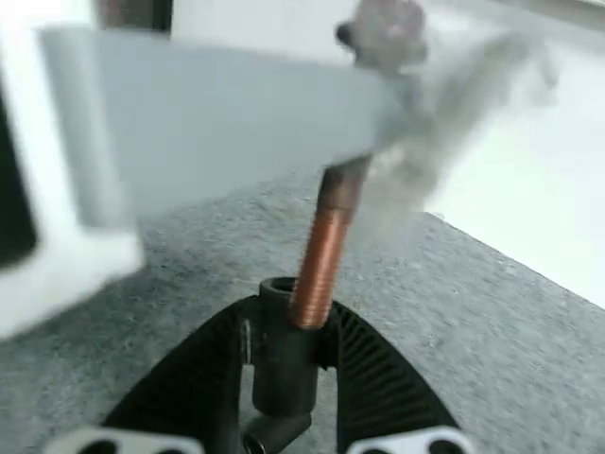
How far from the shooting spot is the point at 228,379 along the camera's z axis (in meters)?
0.092

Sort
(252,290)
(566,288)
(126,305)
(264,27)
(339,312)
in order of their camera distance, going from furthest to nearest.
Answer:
1. (264,27)
2. (566,288)
3. (252,290)
4. (126,305)
5. (339,312)

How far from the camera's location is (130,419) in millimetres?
76

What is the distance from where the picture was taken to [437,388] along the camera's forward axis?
0.890 ft

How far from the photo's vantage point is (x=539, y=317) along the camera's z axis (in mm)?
366

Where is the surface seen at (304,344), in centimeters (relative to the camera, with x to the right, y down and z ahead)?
(-0.3, 3.2, 11.6)

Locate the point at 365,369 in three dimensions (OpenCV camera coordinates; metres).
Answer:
(0.012, 0.032, 0.098)

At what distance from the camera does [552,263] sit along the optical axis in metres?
0.417

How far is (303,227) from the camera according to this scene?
391 millimetres

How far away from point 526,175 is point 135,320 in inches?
14.17

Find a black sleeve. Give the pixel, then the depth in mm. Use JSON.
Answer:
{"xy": [276, 355], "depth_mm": 116}

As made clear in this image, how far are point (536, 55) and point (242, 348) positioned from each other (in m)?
0.385

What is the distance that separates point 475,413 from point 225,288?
180mm

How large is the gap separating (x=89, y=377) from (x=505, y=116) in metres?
0.393

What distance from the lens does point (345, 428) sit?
0.265ft

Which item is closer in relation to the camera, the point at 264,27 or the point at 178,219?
the point at 178,219

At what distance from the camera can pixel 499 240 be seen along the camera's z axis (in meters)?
0.442

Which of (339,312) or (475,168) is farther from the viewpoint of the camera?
(475,168)
